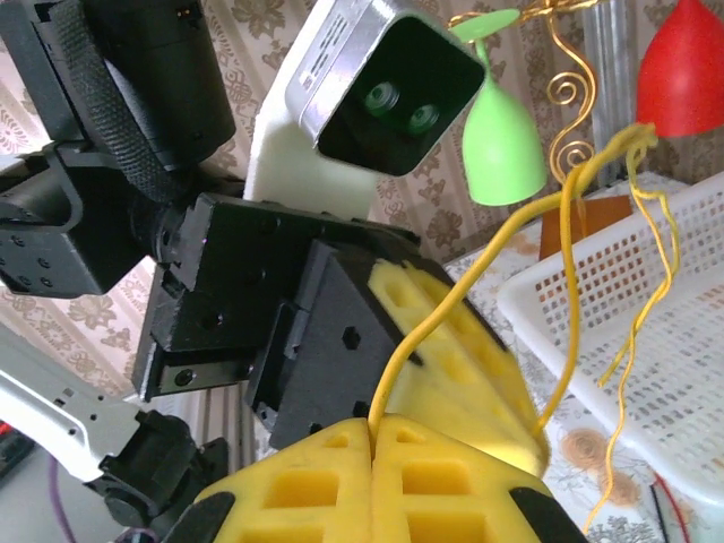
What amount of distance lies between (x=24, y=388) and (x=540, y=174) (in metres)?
0.505

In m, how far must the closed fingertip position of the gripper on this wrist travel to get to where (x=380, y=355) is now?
0.018

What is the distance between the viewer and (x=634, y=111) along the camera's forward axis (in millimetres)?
696

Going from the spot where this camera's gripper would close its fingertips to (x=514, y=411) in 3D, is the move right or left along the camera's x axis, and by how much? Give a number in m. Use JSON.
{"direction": "right", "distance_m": 0.034}

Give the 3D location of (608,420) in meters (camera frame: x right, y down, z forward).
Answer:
(0.165, 0.102, 0.298)

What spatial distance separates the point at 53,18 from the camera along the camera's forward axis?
0.130 m

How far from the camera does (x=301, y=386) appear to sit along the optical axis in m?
0.119

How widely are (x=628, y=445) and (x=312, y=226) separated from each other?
0.273 metres

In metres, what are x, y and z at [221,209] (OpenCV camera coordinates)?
(-0.036, -0.015, 0.109)

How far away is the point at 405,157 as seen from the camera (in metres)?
0.140

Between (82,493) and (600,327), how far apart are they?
68.0 cm

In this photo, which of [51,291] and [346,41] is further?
[51,291]

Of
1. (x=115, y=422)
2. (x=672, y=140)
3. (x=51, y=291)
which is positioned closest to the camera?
(x=51, y=291)

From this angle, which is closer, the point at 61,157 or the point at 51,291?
the point at 61,157

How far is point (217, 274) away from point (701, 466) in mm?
411

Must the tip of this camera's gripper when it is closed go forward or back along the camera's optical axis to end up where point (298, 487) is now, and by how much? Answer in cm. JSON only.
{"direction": "back", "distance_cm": 2.1}

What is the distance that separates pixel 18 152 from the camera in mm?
515

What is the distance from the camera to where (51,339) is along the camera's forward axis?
67.5cm

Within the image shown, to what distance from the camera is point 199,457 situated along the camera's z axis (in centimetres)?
47.6

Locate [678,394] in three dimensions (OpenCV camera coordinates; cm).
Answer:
(28.5, 11.2, 39.7)

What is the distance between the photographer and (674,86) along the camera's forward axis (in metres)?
0.409

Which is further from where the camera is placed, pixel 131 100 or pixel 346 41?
pixel 131 100

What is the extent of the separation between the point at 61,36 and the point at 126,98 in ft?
0.074

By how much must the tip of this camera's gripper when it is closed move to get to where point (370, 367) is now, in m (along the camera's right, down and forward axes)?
(0.000, -0.014, 0.008)

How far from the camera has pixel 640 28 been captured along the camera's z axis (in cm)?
62.1

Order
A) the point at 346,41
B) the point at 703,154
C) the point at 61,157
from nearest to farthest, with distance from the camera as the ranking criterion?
the point at 346,41 < the point at 61,157 < the point at 703,154

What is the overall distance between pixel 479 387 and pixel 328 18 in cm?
10.3
